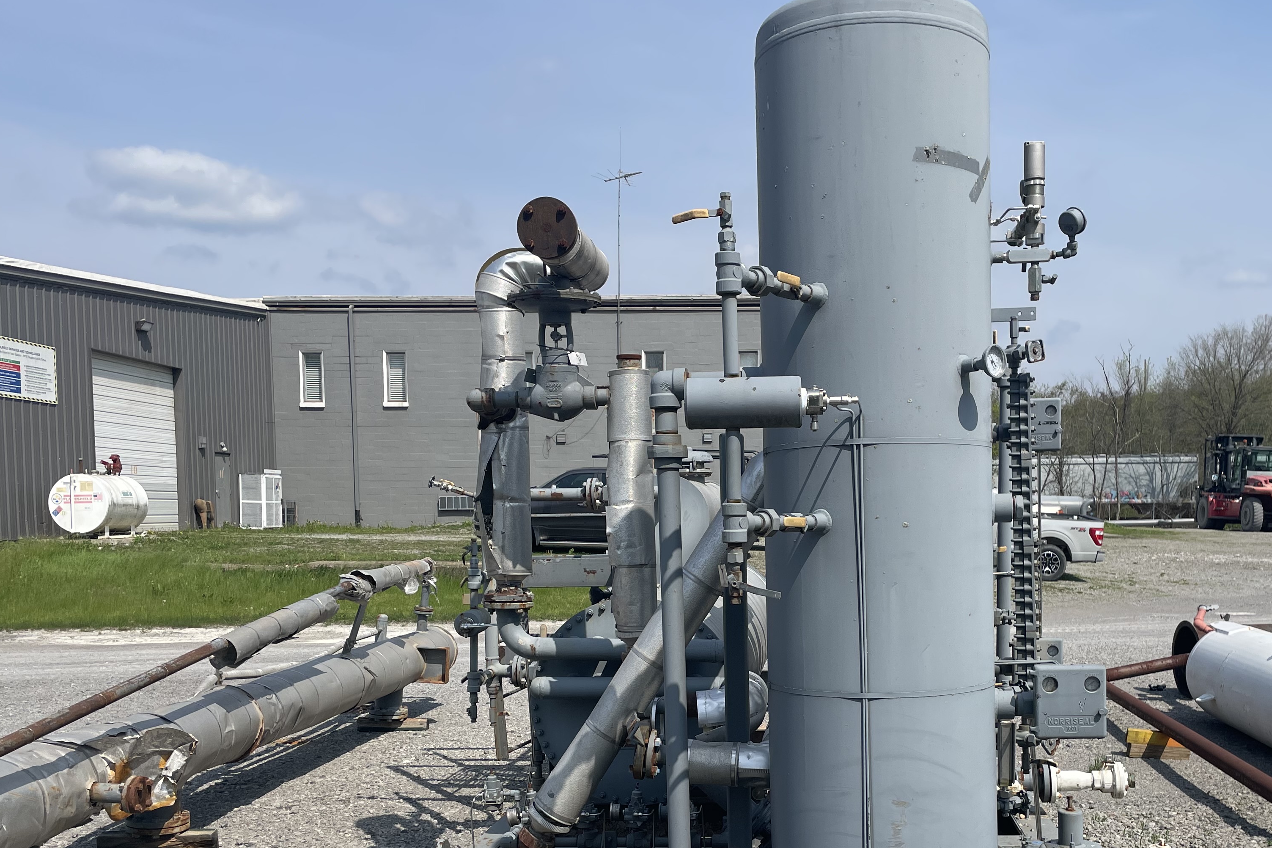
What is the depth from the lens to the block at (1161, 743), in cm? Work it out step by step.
Opposite edges: (1125, 745), (1189, 749)
Actual span across the view ≈ 41.4 cm
Span in the image = √((1189 − 1125)² + (749 − 745)²) = 64 px
Focal length ≈ 1280 px
Distance from the camera = focal length × actual span / span in the image = 1280 × 41.4 / 64 = 828.0 cm
